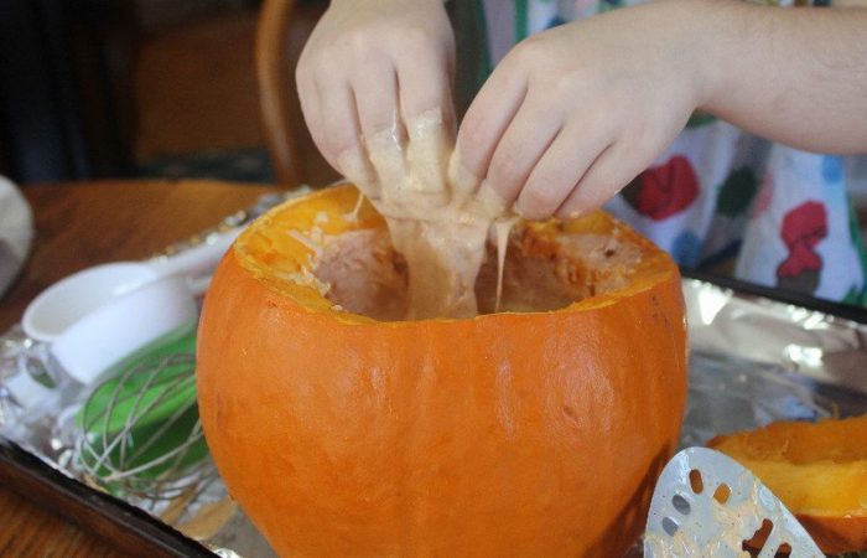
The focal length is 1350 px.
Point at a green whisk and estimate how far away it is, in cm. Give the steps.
Location: (148, 425)
Opposite edges: (133, 496), (171, 334)
Span in the image = sqrt((171 - 133)**2 + (496 - 334)**2) = 166 px
Real span ~ 8.6 cm
Distance from the camera = focal length * real span / span in the image = 1350 * 8.6 / 166 = 69.9 cm
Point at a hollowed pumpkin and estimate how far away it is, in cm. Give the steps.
Location: (442, 391)
Opposite edges: (197, 372), (680, 402)
Span in the image = sqrt((680 - 197)**2 + (402 - 372)**2) = 484 px
Real span ~ 20.0 cm
Distance from the camera = focal length * real span / span in the image = 1350 * 20.0 / 484 = 55.8 cm
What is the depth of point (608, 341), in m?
0.555
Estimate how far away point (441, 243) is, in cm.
61.9
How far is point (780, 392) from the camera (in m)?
0.740
